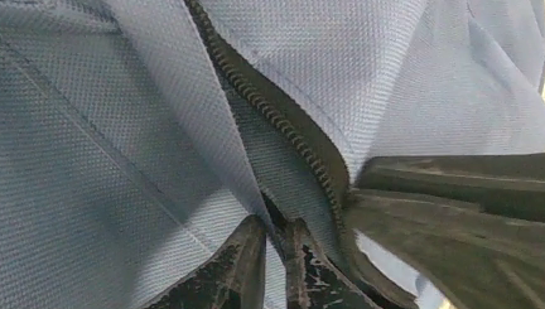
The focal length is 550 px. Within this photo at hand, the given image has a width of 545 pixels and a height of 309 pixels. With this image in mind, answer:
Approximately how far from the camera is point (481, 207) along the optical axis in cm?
11.8

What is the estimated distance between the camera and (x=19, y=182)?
12.7 cm

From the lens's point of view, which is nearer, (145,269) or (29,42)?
(29,42)

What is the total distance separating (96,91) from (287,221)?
58 mm

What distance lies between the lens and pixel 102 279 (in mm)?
146

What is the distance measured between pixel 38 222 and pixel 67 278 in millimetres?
16

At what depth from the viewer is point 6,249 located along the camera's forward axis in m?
0.12

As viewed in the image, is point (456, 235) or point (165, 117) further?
point (165, 117)

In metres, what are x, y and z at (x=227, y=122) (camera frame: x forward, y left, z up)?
(0.126, 0.010, 0.007)

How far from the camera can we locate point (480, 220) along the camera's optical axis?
11.2 centimetres

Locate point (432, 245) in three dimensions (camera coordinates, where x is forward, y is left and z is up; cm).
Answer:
(12.0, -3.6, -2.0)

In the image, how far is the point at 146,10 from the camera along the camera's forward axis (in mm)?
121

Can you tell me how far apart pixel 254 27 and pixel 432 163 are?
0.05 meters

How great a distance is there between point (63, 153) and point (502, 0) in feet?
0.77

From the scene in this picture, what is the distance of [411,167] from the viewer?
0.13 m

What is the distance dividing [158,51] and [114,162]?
3.8cm

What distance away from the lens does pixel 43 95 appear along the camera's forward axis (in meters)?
0.13

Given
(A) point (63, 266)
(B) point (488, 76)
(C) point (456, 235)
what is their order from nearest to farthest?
(C) point (456, 235)
(A) point (63, 266)
(B) point (488, 76)

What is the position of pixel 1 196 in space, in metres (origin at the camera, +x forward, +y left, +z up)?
(0.123, 0.060, -0.009)

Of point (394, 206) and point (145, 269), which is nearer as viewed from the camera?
point (394, 206)

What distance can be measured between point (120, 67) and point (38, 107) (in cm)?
2.2

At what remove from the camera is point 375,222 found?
0.416 feet

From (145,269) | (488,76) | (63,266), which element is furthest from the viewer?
(488,76)
